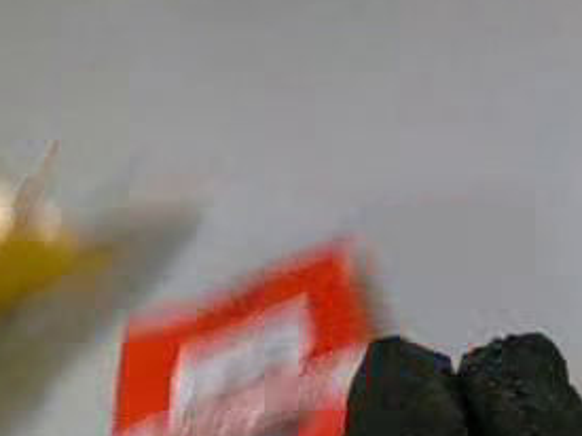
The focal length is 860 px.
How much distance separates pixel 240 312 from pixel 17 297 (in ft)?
0.19

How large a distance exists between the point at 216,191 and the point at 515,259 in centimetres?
9.1

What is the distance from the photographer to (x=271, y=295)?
0.19 metres

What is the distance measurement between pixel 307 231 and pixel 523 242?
55mm

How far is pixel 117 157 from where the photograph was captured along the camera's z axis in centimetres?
27.1

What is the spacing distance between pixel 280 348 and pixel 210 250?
5.2 centimetres

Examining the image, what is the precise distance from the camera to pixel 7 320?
212 mm

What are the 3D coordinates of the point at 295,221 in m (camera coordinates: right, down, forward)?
(0.002, 0.001, 0.223)

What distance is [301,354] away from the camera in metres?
0.17

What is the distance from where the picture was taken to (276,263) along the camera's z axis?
210 mm

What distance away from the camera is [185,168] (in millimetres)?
257

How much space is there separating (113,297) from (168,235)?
0.03 m

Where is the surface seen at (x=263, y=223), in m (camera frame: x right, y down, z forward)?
(-0.007, 0.002, 0.225)

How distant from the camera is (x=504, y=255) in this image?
191 mm

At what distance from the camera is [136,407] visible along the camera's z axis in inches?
6.69

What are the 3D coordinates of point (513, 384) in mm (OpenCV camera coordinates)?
(22, 16, 80)

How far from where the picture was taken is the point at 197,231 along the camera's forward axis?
0.23m
